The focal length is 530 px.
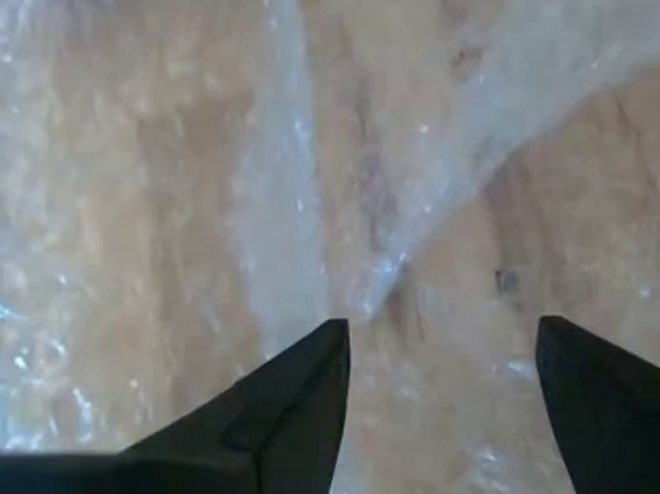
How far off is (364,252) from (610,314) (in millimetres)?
68

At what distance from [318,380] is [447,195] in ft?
0.280

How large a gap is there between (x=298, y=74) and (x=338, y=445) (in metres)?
0.112

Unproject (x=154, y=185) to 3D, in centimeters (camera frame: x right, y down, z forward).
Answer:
(-5.0, -1.8, 16.4)

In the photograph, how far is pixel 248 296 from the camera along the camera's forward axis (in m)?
0.152

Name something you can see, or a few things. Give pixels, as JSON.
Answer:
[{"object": "crinkled clear bubble wrap sheet", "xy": [374, 172]}]

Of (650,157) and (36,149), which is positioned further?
(36,149)

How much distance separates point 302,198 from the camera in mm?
154

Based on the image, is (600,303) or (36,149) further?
(36,149)

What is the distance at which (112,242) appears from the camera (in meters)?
0.163

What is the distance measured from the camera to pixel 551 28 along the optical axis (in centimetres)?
14.9

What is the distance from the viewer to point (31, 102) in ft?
0.579

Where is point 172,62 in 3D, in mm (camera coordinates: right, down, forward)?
(-47, -56, 170)

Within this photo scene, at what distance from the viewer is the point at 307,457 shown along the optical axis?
0.071m

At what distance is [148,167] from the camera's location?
16.5 centimetres

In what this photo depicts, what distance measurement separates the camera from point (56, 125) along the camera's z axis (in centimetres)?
17.3
